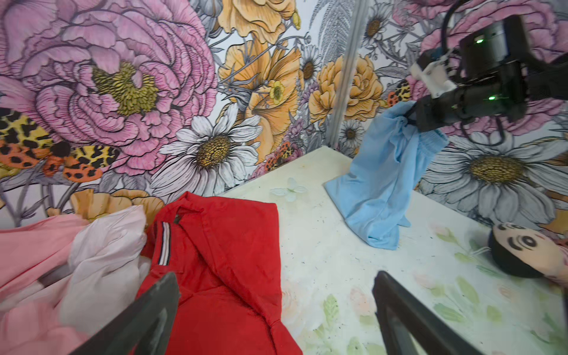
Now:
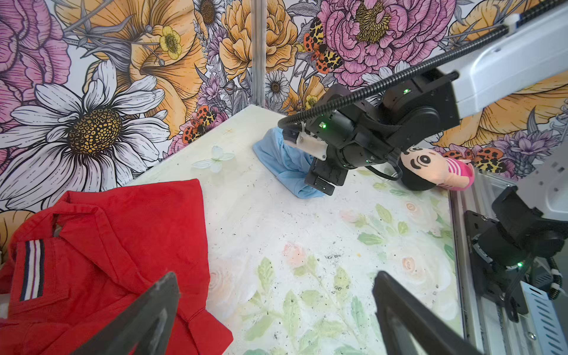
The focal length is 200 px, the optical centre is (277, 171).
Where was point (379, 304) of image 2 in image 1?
on the gripper
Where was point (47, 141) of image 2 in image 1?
[186, 153]
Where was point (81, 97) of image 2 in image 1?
[213, 126]
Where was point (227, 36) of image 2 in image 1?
[317, 89]
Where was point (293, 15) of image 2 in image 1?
[380, 75]
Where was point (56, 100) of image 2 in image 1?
[200, 126]
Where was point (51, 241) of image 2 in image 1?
[174, 226]
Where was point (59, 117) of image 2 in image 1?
[197, 138]
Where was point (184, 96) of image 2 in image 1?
[274, 133]
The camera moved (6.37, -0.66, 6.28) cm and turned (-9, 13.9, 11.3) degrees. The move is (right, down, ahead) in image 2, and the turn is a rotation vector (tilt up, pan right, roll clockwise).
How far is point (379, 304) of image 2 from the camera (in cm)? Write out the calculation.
In image 1: it moves with the camera, so can't triangulate
Depth: about 9.1 cm
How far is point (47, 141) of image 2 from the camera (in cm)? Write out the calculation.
In image 1: (186, 153)
Lens distortion: small
With the camera's turn undone = (186, 153) rotated by (9, -13.9, -11.3) degrees = (110, 142)
Parallax in x = 110 - 47 = 63 px
Pixels from centre = 110 - 277 = -167 px
Depth = (focal length * move right - pixels from centre * move ahead) / parallax = (200 * 6.37 - (-167) * 6.28) / 63 = (1274 - (-1048.76)) / 63 = 2322.76 / 63 = 36.9 cm
